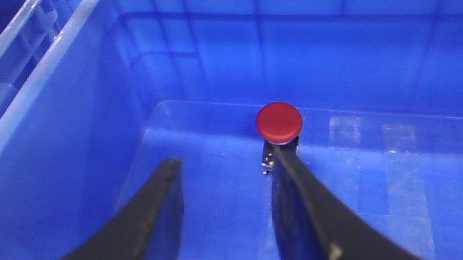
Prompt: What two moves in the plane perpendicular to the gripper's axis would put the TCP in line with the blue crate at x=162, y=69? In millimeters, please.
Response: Go 60 millimeters to the left and 66 millimeters down.

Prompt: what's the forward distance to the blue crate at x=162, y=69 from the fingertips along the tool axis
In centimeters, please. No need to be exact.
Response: 29 centimeters from the fingertips.

